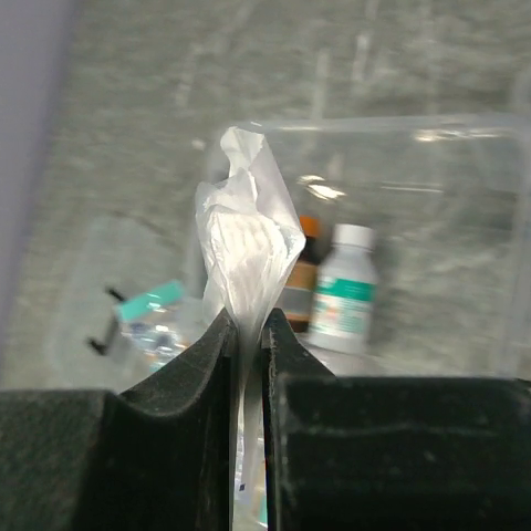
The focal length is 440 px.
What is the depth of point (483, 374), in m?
0.32
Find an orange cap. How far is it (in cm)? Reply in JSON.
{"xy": [312, 221], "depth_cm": 37.4}
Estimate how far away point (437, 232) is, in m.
0.35
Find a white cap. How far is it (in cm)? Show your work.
Location: (346, 235)
Endpoints: (334, 233), (374, 238)
Size in the image = sqrt((374 - 334)^2 + (238 - 233)^2) = 40 px
Physical size ≈ 3.2 cm
Depth = focal length * physical size / size in the image = 440 * 3.2 / 40 = 35.2 cm
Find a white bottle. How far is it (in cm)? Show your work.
Location: (344, 299)
Endpoints: (336, 350), (355, 225)
Size in the image = sqrt((355 - 336)^2 + (350 - 225)^2) = 126 px
Physical size ≈ 9.9 cm
Depth = focal length * physical size / size in the image = 440 * 9.9 / 126 = 34.6 cm
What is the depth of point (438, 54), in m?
0.36
